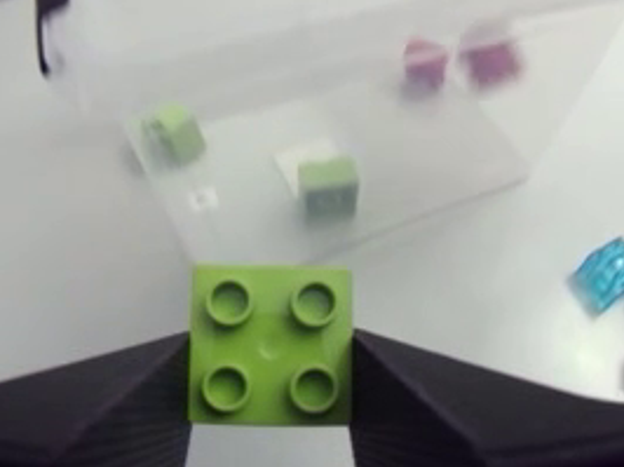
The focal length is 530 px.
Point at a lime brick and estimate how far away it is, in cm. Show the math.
Location: (270, 336)
Edges: (269, 266), (269, 425)
Size in pixels = 425 - 266 = 159 px
Actual size ≈ 3.2 cm
Distance = focal length * actual size / size in pixels = 530 * 3.2 / 159 = 10.7 cm
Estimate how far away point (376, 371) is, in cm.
8.1
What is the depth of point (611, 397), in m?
0.231
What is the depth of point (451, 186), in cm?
29.4
